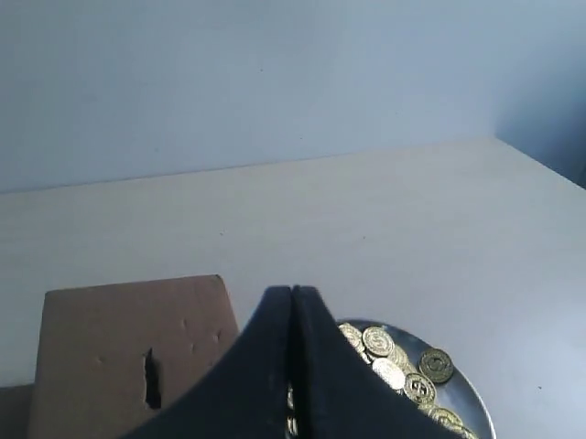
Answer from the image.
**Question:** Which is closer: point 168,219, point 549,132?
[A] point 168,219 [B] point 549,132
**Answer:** [A] point 168,219

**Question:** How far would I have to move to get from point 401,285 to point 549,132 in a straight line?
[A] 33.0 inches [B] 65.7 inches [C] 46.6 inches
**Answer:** [A] 33.0 inches

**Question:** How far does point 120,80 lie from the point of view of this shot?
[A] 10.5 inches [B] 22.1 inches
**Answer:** [B] 22.1 inches

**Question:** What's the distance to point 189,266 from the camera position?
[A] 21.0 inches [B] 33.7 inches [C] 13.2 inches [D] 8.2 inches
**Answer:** [A] 21.0 inches

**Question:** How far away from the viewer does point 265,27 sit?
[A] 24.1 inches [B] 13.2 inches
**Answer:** [A] 24.1 inches

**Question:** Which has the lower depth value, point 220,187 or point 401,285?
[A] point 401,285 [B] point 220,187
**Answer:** [A] point 401,285

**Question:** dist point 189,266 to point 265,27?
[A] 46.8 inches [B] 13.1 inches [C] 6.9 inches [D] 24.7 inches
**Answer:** [B] 13.1 inches

